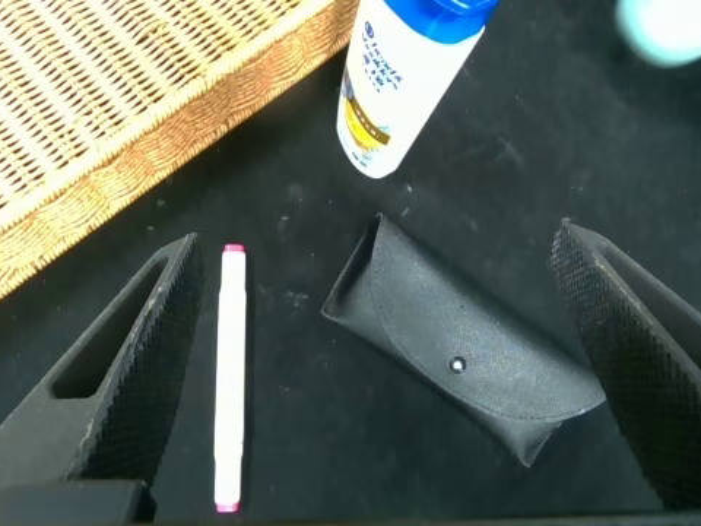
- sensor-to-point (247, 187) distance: 12.1 in
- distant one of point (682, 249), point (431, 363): Point (682, 249)
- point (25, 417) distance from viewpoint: 2.7 in
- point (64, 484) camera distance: 2.4 in
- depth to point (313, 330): 11.6 in
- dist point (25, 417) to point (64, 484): 0.6 in
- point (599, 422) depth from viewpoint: 12.1 in
